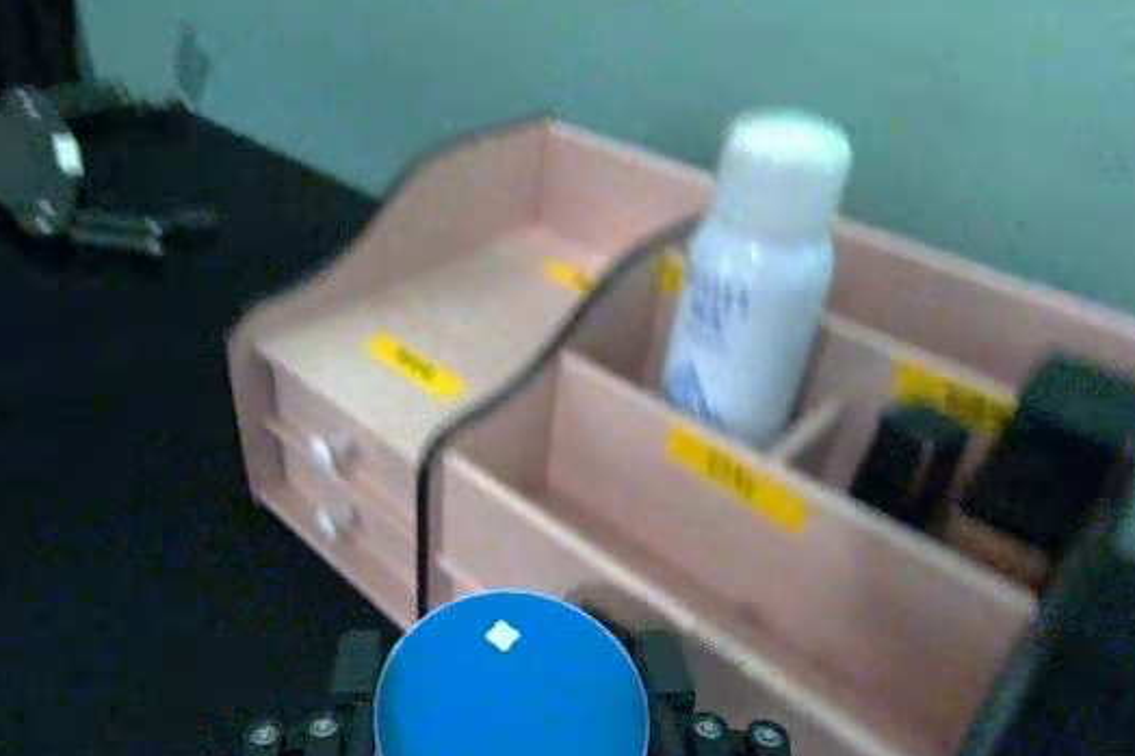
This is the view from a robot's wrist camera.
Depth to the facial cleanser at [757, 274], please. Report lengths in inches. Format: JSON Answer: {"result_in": 9.8}
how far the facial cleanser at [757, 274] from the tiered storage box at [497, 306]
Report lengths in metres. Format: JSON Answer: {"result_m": 0.145}
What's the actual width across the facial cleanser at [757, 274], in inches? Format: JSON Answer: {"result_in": 1.7}
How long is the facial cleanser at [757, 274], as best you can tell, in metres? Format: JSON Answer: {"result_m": 0.100}
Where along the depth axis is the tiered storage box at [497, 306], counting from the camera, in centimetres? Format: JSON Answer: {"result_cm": 37.5}
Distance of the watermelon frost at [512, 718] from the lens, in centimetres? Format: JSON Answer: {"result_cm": 14.6}
